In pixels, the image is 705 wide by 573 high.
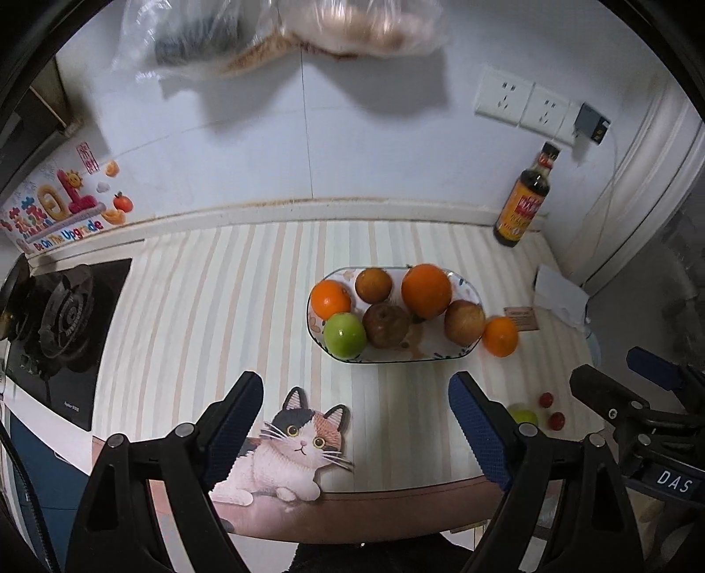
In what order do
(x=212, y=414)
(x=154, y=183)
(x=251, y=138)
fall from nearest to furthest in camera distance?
(x=212, y=414), (x=251, y=138), (x=154, y=183)

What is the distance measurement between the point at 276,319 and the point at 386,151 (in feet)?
1.065

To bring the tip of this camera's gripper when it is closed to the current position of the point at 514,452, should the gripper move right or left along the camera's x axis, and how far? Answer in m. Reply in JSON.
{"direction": "right", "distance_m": 0.049}

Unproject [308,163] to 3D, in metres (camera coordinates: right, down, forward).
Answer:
(-0.077, -0.230, 0.411)

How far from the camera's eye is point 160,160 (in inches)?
13.68

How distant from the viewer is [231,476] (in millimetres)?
285

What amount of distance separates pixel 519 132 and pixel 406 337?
0.403m

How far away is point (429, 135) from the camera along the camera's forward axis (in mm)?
365

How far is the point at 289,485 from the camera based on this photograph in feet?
0.941

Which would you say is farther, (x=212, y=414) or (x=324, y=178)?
(x=324, y=178)

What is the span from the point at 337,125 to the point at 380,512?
0.551 m

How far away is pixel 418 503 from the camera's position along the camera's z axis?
0.278 m

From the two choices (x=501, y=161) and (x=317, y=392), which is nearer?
(x=317, y=392)

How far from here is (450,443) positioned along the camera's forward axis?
32.0 centimetres

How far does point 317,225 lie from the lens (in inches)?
19.92

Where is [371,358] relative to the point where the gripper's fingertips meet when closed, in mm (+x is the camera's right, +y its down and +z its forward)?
(22, 43, 226)

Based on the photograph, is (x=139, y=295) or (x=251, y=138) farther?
(x=139, y=295)

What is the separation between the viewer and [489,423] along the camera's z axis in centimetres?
7.5

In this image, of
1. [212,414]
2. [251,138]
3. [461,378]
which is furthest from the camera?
[251,138]

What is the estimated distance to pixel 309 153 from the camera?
39.3 cm

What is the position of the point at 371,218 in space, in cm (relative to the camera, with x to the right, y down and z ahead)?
(3.3, -16.0, 51.3)

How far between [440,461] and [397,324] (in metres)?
0.201

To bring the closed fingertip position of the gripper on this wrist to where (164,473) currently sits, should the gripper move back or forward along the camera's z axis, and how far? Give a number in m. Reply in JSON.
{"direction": "back", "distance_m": 0.082}

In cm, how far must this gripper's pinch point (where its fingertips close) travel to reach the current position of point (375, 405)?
24.4

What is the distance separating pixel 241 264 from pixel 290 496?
38.5 cm

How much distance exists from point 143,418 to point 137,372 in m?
0.083

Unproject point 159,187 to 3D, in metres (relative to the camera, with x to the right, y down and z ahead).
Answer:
(-0.385, -0.223, 0.399)
